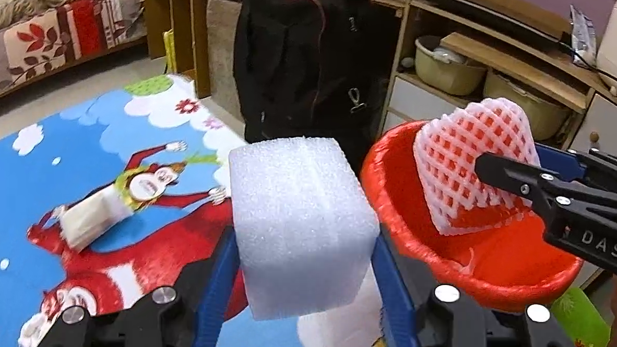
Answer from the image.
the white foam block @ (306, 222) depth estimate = 0.111 meters
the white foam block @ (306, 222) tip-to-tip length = 0.078 meters
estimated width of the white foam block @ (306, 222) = 0.050 meters
